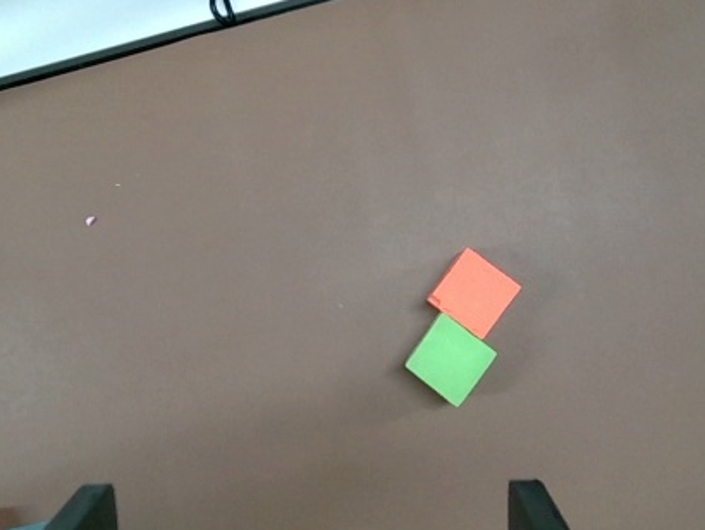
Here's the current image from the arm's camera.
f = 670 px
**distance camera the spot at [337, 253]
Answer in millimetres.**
roughly 660 millimetres

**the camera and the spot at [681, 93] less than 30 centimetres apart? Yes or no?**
no

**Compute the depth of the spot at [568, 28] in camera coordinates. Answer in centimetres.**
roughly 65.3 centimetres

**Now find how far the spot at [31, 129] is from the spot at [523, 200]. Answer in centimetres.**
roughly 51.3 centimetres

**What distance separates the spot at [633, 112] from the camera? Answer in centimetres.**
roughly 64.3 centimetres

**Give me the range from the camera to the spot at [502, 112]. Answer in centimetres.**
roughly 65.4 centimetres

